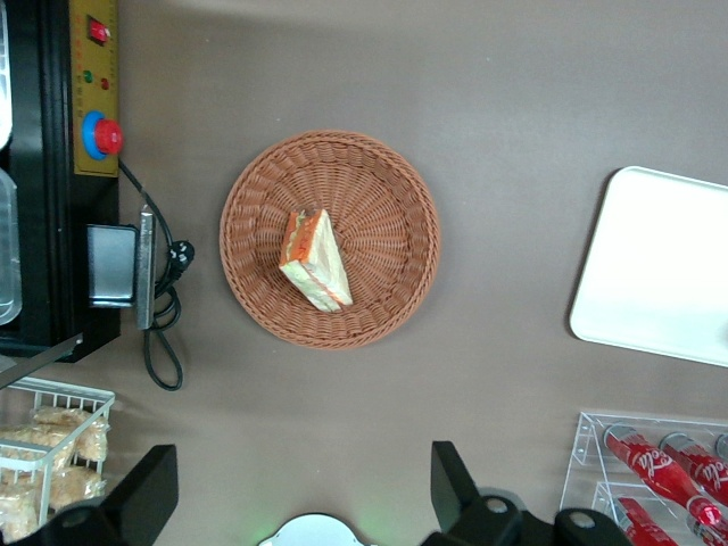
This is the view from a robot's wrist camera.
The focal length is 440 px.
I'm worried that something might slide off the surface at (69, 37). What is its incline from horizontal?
~88 degrees
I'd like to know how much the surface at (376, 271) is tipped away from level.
~1 degree
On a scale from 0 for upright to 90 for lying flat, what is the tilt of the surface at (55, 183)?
~30 degrees
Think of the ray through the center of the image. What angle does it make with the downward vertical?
~10 degrees
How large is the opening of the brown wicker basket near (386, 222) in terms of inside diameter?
~273 millimeters
